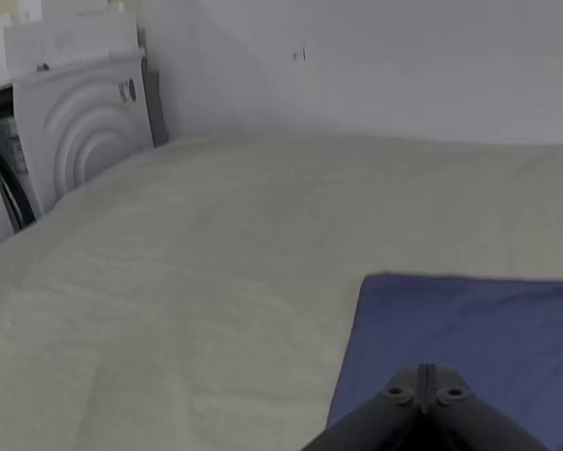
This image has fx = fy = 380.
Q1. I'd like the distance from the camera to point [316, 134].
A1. About 120.5 cm from the camera.

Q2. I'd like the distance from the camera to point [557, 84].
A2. About 87.0 cm from the camera.

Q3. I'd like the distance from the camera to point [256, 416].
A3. About 35.6 cm from the camera.

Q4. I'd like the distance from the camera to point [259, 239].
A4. About 64.7 cm from the camera.

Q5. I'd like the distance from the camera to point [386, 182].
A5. About 78.5 cm from the camera.

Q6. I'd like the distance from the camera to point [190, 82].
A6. About 142.7 cm from the camera.

